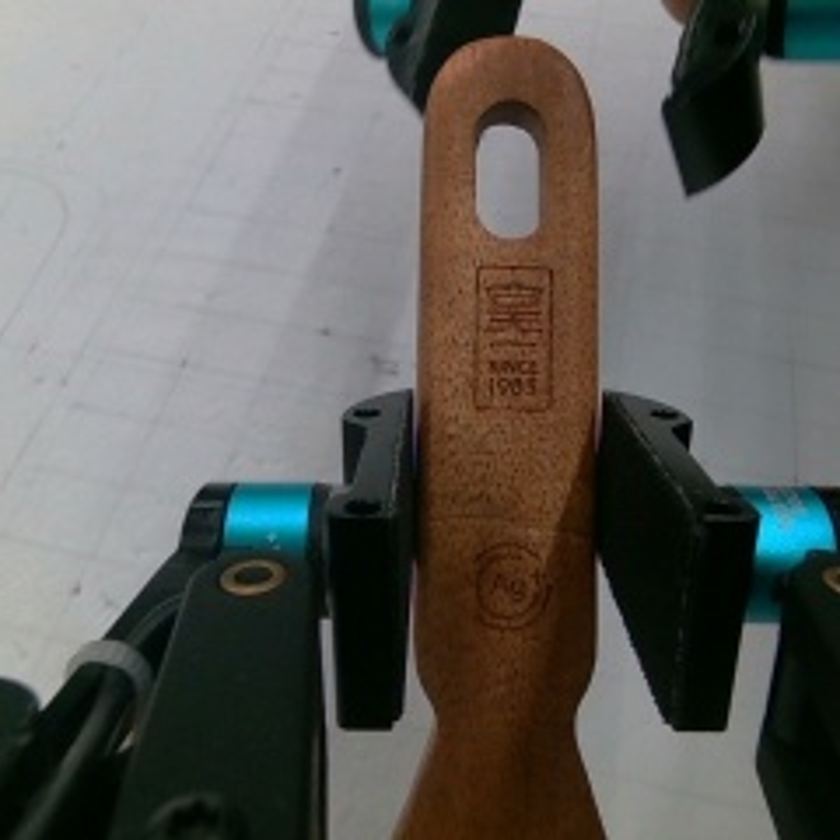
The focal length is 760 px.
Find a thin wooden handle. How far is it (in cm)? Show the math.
Position in the image: (509, 288)
Edges: (421, 439), (593, 439)
Size in pixels = 593 - 421 = 172 px
True size ≈ 2.0 cm
Distance from the camera = focal length × true size / size in pixels = 760 × 2.0 / 172 = 8.8 cm
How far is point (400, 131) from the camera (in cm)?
26.9
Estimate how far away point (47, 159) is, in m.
0.260
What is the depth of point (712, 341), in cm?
22.0
